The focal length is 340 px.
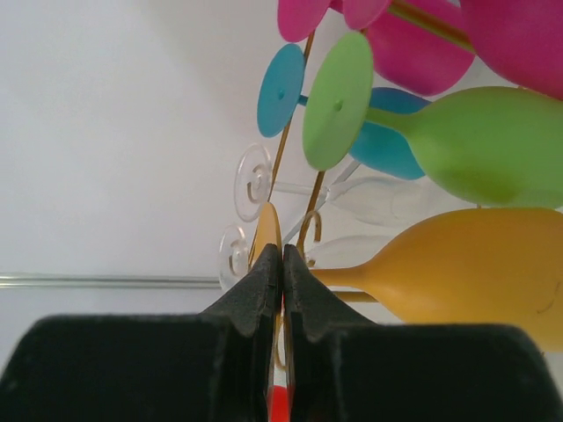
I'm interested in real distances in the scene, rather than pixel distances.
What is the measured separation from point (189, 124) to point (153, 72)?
0.350 feet

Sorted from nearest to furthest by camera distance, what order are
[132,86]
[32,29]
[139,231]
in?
[32,29]
[132,86]
[139,231]

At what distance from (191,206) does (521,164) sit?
2.200 ft

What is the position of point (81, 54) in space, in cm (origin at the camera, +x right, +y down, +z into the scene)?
(-26.7, -20.5, 44.6)

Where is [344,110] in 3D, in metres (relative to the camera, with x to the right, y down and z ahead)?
(0.031, -0.052, 0.178)

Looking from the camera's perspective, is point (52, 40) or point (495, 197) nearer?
point (495, 197)

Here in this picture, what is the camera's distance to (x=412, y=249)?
0.584 feet

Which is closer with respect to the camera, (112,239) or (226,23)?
(226,23)

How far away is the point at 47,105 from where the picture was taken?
0.50 metres

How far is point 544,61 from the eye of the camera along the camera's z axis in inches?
7.88

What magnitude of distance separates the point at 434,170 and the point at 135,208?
67.0 centimetres

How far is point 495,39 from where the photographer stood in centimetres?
20.2

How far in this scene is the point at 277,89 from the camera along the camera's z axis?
0.905 ft

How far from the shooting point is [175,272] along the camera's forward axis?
102.6 centimetres

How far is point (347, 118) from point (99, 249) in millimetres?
843

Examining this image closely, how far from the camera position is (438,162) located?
20.7 cm

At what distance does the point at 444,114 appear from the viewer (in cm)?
20.3
